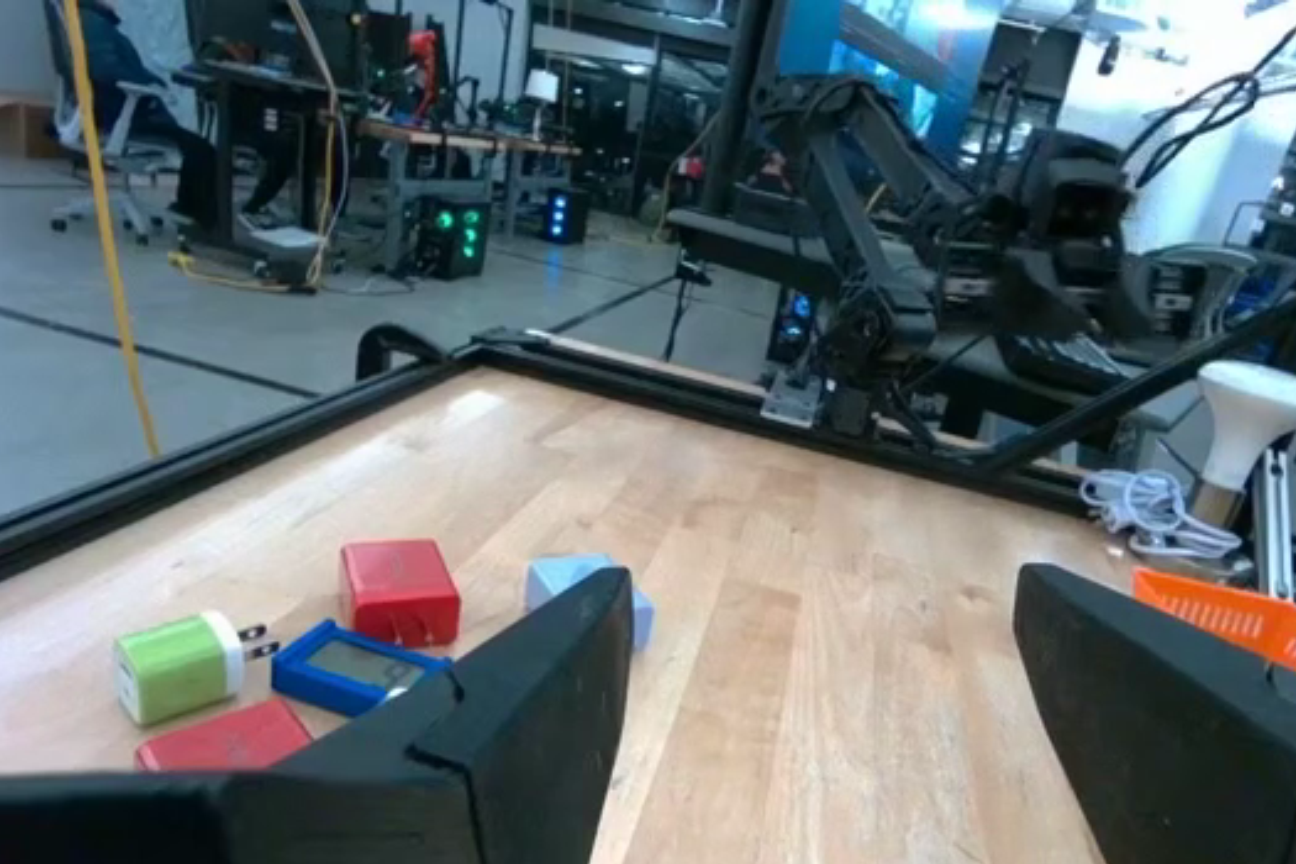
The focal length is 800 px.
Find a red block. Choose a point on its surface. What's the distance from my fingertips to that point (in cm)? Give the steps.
Where the fingertips would meet: pixel (821, 593), depth ≈ 11.0 cm
Red block: pixel (398, 588), depth ≈ 36.6 cm
Forward = object depth − fingertip depth = 36.6 − 11.0 = 25.6 cm
Right of the fingertips ≈ -17.0 cm
Down from the fingertips ≈ 4.3 cm
Straight-line distance = √(forward² + right² + down²) = √(25.6² + (-17.0)² + 4.3²) = 31.0 cm
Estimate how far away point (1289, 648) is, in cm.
48.7
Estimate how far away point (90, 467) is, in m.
2.011
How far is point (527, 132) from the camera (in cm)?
465.6
